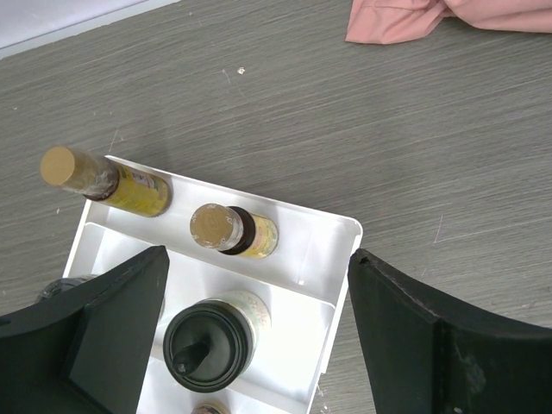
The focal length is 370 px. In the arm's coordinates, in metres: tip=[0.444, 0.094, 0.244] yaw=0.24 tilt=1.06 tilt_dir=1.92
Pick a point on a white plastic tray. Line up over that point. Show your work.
White plastic tray: at (297, 280)
Where the gripper would land: (302, 269)
Offset right in the image ≈ -0.005 m
Offset up in the image ≈ -0.011 m
Image right, in the arm's axes = (cos(yaw), sin(yaw)) = (cos(0.24), sin(0.24)) = (0.971, 0.238)
Image up, in the arm's axes = (-sin(yaw), cos(yaw)) = (-0.238, 0.971)
Move = offset right × image right + offset up × image up = -0.005 × (0.971, 0.238) + (-0.011) × (-0.238, 0.971) = (-0.002, -0.012) m
New position = tip + move = (0.444, 0.094) + (-0.002, -0.012) = (0.442, 0.082) m
Distance to move = √((-0.002)² + (-0.012)²) = 0.012 m
Lined up before the move (within 0.02 m)? 0.012 < 0.02, so yes
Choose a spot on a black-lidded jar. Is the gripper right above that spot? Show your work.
Black-lidded jar: at (214, 332)
Where the gripper would land: (302, 269)
Offset right in the image ≈ -0.053 m
Offset up in the image ≈ -0.046 m
Image right, in the arm's axes = (cos(yaw), sin(yaw)) = (cos(0.24), sin(0.24)) = (0.971, 0.238)
Image up, in the arm's axes = (-sin(yaw), cos(yaw)) = (-0.238, 0.971)
Move = offset right × image right + offset up × image up = -0.053 × (0.971, 0.238) + (-0.046) × (-0.238, 0.971) = (-0.041, -0.057) m
New position = tip + move = (0.444, 0.094) + (-0.041, -0.057) = (0.403, 0.037) m
Distance to move = √((-0.041)² + (-0.057)²) = 0.070 m
Lined up (within 0.02 m)? 0.070 ≥ 0.02, so no
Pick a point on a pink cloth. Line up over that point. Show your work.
Pink cloth: at (386, 21)
Where the gripper would land: (302, 269)
Offset right in the image ≈ 0.090 m
Offset up in the image ≈ 0.240 m
Image right, in the arm's axes = (cos(yaw), sin(yaw)) = (cos(0.24), sin(0.24)) = (0.971, 0.238)
Image up, in the arm's axes = (-sin(yaw), cos(yaw)) = (-0.238, 0.971)
Move = offset right × image right + offset up × image up = 0.090 × (0.971, 0.238) + 0.240 × (-0.238, 0.971) = (0.030, 0.254) m
New position = tip + move = (0.444, 0.094) + (0.030, 0.254) = (0.474, 0.348) m
Distance to move = √(0.030² + 0.254²) = 0.256 m
Lined up before the move (within 0.02 m)? 0.256 ≥ 0.02, so no
